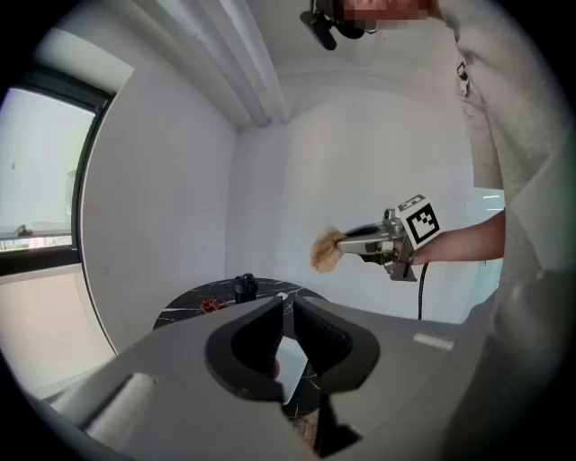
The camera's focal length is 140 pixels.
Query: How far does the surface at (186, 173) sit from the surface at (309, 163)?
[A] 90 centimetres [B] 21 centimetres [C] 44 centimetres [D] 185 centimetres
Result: [A] 90 centimetres
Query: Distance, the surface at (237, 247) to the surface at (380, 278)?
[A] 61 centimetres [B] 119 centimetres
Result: [B] 119 centimetres
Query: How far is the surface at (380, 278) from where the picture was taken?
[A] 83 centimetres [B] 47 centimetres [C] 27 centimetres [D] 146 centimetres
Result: [A] 83 centimetres
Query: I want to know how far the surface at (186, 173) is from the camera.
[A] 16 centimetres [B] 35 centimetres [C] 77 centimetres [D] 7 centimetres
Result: [C] 77 centimetres
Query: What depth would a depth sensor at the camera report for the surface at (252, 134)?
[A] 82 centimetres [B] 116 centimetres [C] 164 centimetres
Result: [B] 116 centimetres
